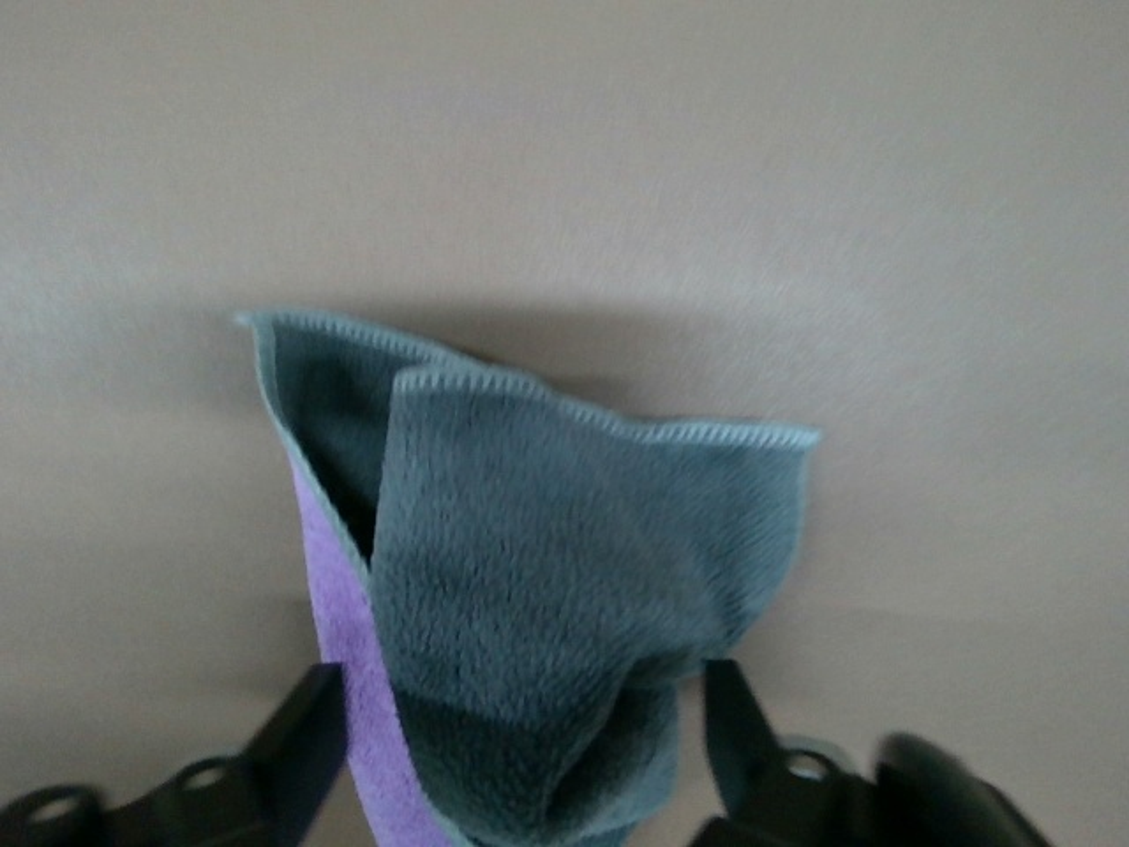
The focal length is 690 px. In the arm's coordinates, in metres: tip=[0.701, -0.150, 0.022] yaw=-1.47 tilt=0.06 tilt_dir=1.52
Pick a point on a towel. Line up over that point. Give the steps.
Towel: pixel (531, 556)
Where the gripper would land: (524, 674)
Gap right in the picture: about 0.006 m
Gap up in the picture: about 0.036 m
Picture right, in the arm's axes = (cos(yaw), sin(yaw)) = (cos(-1.47), sin(-1.47)) = (0.101, -0.995)
Picture up, in the arm's axes = (-sin(yaw), cos(yaw)) = (0.995, 0.101)
Move = gap right * picture right + gap up * picture up = 0.006 * (0.101, -0.995) + 0.036 * (0.995, 0.101) = (0.036, -0.002) m
Goal = tip + move = (0.701, -0.150) + (0.036, -0.002) = (0.737, -0.152) m
Length of the move = sqrt(0.036^2 + (-0.002)^2) = 0.036 m
Lined up to begin with (within 0.02 m)? 0.036 >= 0.02, so no
